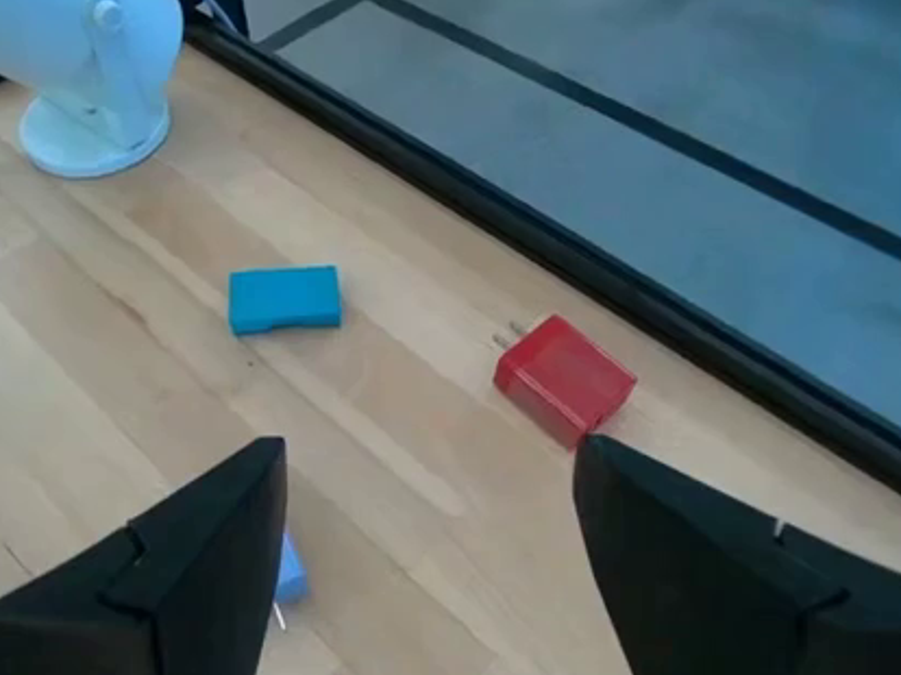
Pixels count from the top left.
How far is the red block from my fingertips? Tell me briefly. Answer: About 26.0 cm straight-line.
